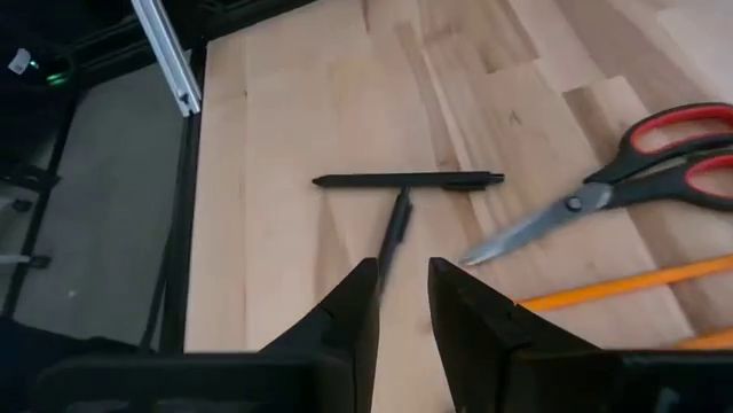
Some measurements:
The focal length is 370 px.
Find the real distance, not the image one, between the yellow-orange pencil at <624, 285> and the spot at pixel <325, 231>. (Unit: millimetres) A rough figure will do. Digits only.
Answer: 194
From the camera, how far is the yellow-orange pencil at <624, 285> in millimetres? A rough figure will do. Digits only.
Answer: 209
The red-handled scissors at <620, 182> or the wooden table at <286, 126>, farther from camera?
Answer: wooden table
